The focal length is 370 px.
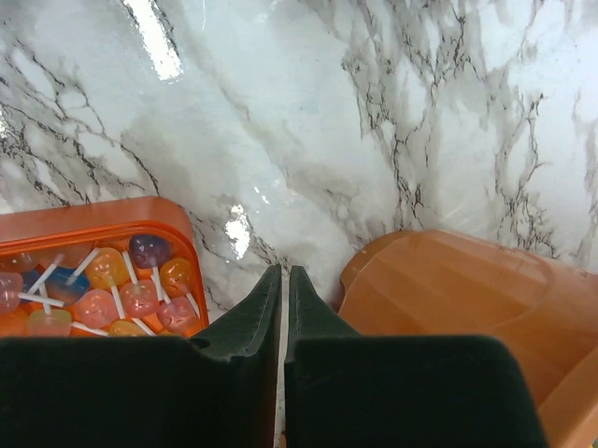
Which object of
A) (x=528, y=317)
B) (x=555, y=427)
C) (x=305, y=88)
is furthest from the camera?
(x=305, y=88)

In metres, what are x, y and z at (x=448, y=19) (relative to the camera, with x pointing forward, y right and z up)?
(0.231, 0.093, 0.132)

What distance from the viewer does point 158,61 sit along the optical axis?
188 millimetres

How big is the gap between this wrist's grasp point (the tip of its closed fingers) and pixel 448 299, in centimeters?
7.6

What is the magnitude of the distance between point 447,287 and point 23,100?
221 mm

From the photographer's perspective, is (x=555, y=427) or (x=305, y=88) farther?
(x=305, y=88)

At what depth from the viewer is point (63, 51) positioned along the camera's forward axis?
0.17 meters

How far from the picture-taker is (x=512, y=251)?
191 mm

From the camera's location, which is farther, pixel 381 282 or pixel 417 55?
pixel 417 55

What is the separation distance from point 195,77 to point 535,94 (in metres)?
0.24

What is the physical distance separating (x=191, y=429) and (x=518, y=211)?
12.67 inches

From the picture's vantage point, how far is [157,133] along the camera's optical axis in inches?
7.75

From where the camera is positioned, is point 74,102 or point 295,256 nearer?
point 74,102

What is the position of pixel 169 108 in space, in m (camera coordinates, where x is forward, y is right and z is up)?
(0.195, -0.071, 0.063)

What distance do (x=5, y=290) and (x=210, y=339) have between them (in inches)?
6.62

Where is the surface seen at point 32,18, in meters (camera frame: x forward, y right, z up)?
(0.167, -0.124, 0.095)

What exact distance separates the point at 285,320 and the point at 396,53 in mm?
199

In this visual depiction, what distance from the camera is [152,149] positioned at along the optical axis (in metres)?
0.20

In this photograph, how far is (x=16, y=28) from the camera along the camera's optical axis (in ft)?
0.55

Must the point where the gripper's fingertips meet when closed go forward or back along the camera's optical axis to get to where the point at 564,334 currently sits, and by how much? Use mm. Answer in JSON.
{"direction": "back", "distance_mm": 31}

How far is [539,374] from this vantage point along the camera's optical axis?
11.3cm

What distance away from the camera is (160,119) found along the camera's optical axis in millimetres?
195

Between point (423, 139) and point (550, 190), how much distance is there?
0.453ft

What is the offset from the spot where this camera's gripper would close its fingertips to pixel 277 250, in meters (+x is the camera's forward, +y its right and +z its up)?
(0.089, -0.010, 0.004)

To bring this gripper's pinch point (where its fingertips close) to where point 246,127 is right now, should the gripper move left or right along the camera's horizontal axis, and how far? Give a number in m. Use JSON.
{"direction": "left", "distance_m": 0.026}

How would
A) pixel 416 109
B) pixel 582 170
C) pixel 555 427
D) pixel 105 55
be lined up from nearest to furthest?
pixel 555 427
pixel 105 55
pixel 416 109
pixel 582 170

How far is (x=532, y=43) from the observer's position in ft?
0.84
